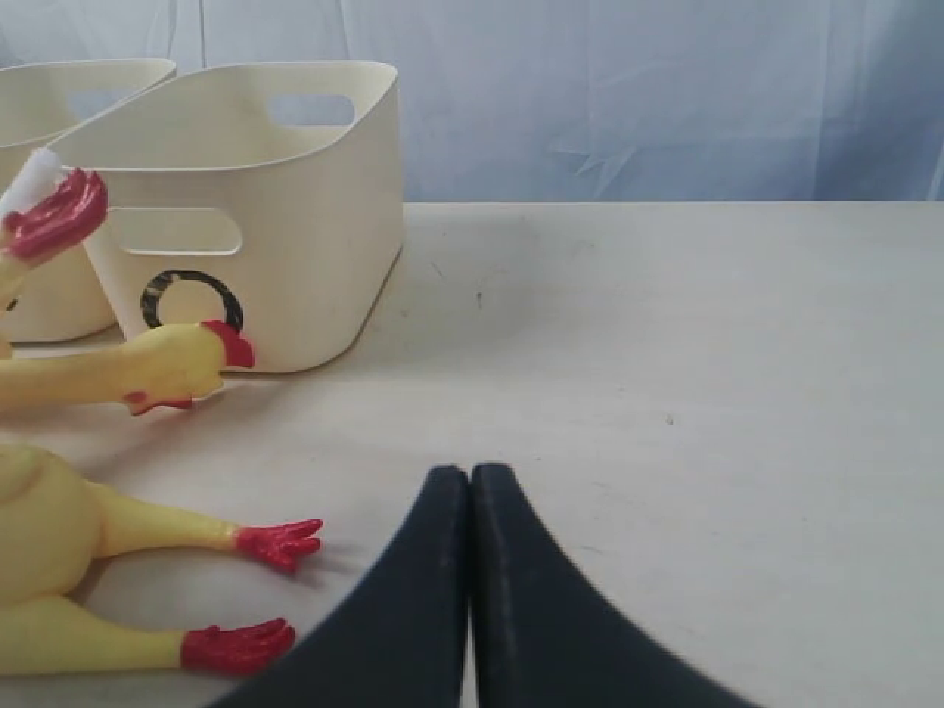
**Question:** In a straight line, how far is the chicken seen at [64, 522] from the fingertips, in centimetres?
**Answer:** 25.8 centimetres.

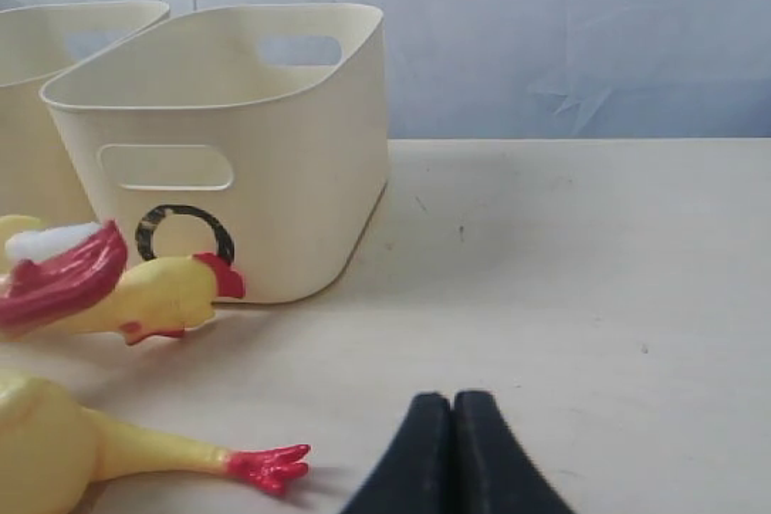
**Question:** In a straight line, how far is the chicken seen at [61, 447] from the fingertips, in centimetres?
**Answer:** 25.8 centimetres.

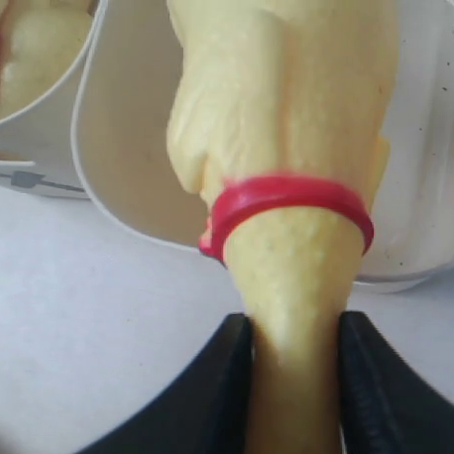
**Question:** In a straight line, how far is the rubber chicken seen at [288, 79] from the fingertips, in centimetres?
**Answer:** 6.4 centimetres.

